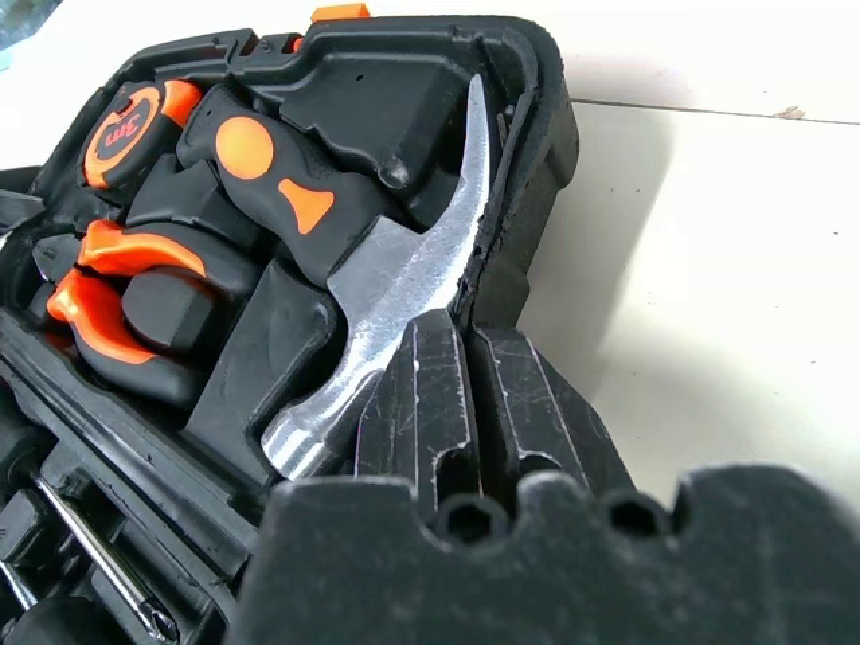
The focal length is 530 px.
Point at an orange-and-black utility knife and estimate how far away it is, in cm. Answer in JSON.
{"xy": [141, 124], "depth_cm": 20.5}
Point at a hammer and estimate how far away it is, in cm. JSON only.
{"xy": [386, 274], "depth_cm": 11.6}
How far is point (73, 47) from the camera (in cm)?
39.8
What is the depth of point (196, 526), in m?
0.12
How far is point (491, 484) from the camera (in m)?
0.07
